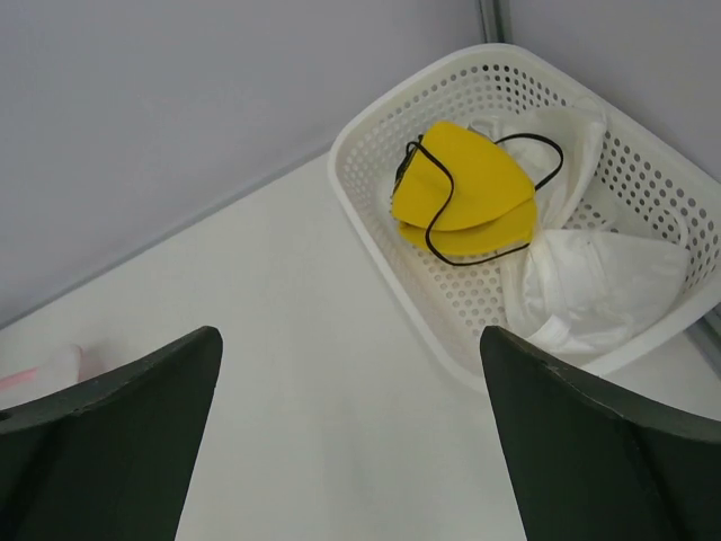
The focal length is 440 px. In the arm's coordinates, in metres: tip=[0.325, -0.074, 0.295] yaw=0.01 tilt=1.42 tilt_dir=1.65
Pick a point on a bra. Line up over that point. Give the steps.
Bra: at (468, 185)
Spot straight below the gripper: (479, 455)
Gap right in the image ≈ 0.029 m (measured in the arm's xy plane; from this camera angle, the point appears left of the landing spot)
Gap up in the image ≈ 0.250 m
Image right, in the arm's axes = (cos(yaw), sin(yaw)) = (cos(0.01), sin(0.01)) = (1.000, 0.010)
Image up, in the arm's axes = (-sin(yaw), cos(yaw)) = (-0.010, 1.000)
Move = gap right × image right + gap up × image up = 0.029 × (1.000, 0.010) + 0.250 × (-0.010, 1.000) = (0.027, 0.250) m
New position = tip + move = (0.325, -0.074) + (0.027, 0.250) = (0.352, 0.176) m
Length of the move = √(0.027² + 0.250²) = 0.251 m
Lined up to begin with (within 0.02 m)? 0.251 ≥ 0.02, so no
